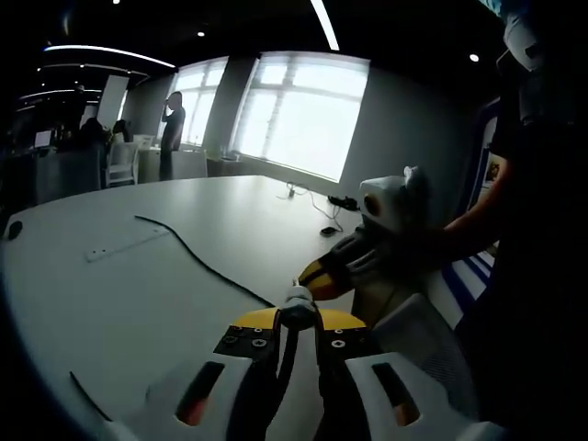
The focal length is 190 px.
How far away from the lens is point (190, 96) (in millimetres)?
2961

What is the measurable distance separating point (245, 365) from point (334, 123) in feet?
8.352

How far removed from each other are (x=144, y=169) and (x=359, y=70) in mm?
3721

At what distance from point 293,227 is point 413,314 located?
66.7 cm

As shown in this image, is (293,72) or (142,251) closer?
(142,251)

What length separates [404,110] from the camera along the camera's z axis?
1.742 meters

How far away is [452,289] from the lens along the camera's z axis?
129.0 centimetres

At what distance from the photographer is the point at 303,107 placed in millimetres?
2291

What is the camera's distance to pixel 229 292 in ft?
1.274

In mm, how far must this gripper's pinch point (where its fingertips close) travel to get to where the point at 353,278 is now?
101

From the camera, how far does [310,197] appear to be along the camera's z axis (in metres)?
1.712

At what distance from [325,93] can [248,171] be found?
1.554 metres

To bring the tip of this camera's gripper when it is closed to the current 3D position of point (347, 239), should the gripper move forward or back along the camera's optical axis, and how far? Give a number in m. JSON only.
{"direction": "forward", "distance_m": 0.135}

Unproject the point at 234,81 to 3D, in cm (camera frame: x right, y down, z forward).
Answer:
(-105.1, -237.7, 251.2)

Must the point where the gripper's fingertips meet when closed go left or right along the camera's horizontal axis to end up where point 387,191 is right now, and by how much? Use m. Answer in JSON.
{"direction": "right", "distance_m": 0.089}

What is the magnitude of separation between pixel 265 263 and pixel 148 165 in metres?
3.421

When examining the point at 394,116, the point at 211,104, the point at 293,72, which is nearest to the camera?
the point at 394,116

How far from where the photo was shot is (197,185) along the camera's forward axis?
1.112 m

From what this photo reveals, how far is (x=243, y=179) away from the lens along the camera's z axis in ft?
5.538

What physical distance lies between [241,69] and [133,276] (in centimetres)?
349.2

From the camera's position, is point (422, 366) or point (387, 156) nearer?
point (422, 366)

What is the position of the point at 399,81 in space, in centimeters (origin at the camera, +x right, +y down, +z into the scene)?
(125.0, -173.2, 166.5)

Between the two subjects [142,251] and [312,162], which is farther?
[312,162]

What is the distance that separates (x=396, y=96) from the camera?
1733mm

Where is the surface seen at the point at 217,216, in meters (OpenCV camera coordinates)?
(-0.328, -0.025, 0.751)

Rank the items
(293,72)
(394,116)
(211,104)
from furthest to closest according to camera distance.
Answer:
1. (211,104)
2. (293,72)
3. (394,116)

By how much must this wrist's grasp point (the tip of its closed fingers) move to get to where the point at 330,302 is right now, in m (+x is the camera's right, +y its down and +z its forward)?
(0.078, 0.139, 0.331)
